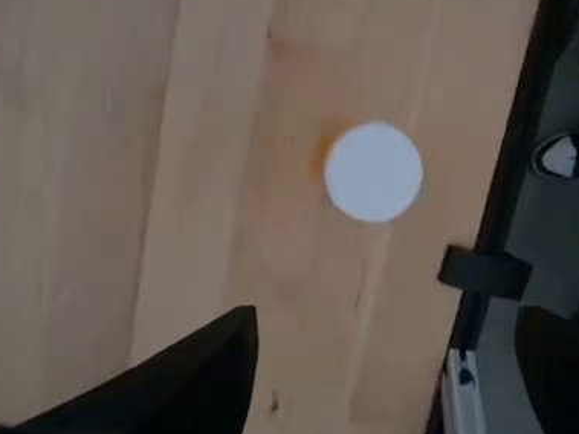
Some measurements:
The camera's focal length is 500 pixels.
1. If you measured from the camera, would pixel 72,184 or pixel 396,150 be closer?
Pixel 396,150
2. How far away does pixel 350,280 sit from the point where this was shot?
Around 11.9 inches
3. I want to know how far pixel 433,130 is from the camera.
Around 11.4 inches
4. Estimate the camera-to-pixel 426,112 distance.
Around 11.3 inches
